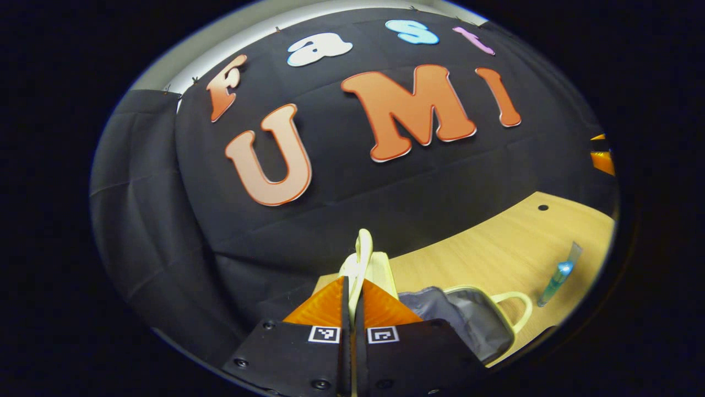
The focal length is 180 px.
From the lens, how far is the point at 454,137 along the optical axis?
45.3cm

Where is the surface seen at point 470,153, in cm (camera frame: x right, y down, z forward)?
(39.4, -18.5, 47.5)

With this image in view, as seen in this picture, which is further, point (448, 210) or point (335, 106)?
point (448, 210)

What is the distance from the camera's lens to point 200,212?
0.55 m

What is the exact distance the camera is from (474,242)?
1.682 feet

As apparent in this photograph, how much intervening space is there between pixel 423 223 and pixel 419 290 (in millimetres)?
257

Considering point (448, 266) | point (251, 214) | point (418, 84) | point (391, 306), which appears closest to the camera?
point (391, 306)

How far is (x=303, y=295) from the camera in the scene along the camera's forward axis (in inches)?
26.92

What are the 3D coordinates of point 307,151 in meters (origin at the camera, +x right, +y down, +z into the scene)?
(-0.134, -0.171, 0.499)

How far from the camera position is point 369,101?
0.43 metres

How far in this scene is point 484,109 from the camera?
0.39 m

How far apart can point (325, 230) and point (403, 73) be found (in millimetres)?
643

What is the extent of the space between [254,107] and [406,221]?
2.276 ft

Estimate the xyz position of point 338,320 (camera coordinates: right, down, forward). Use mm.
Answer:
(-7, 73, 75)

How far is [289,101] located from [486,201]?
0.80m

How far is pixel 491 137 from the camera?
0.43 meters

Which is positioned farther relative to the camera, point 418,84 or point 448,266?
point 448,266

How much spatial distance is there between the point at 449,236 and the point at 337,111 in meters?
0.63

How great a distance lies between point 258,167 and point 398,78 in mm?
555

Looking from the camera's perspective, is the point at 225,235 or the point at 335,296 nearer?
the point at 335,296

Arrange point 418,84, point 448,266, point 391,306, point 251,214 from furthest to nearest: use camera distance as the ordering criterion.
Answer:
point 251,214 → point 448,266 → point 418,84 → point 391,306

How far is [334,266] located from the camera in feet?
2.17

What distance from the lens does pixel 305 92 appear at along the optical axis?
435 mm
